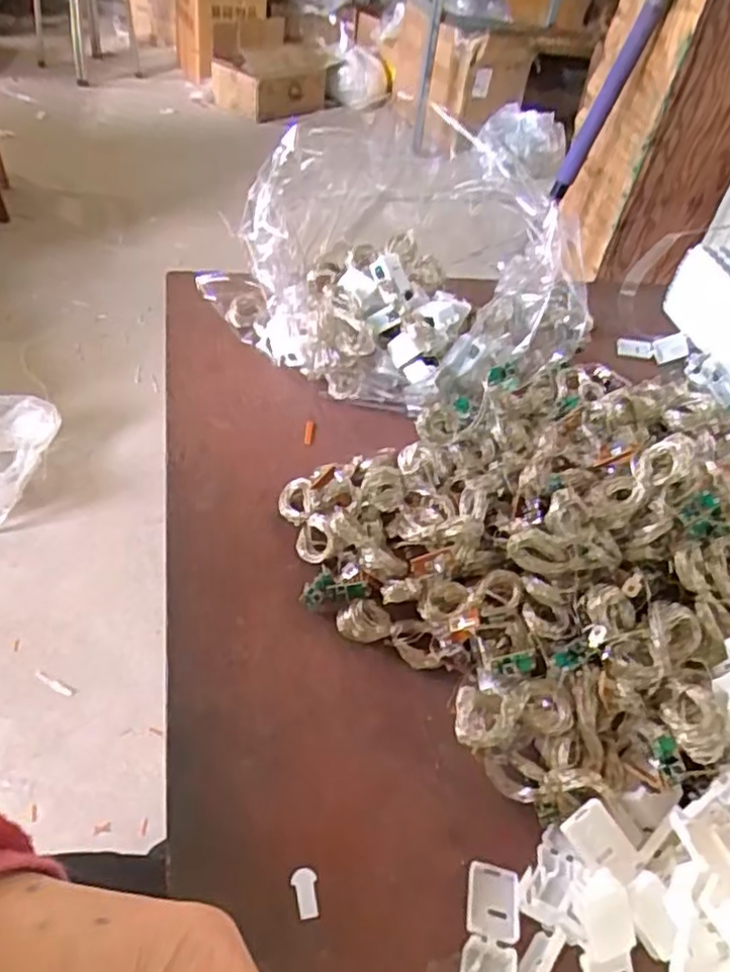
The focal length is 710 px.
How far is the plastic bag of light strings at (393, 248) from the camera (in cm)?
49.0
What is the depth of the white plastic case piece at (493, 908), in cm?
28.1
